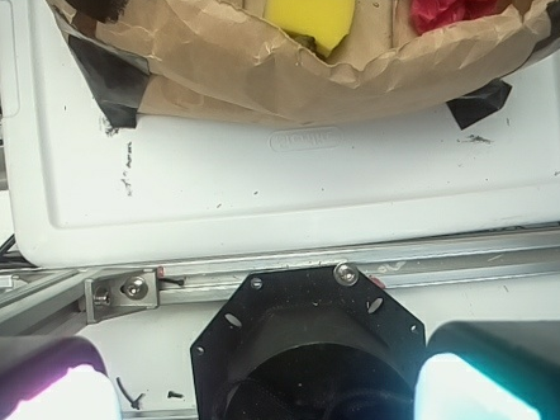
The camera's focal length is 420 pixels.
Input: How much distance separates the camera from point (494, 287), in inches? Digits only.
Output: 10.8
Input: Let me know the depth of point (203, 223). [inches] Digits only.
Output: 10.6
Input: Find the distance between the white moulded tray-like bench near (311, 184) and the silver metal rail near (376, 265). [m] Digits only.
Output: 0.067
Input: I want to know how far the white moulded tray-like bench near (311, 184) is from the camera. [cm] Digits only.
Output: 27.3
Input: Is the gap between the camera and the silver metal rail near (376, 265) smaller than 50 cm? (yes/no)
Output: yes
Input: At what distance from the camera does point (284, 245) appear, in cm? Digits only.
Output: 27.1
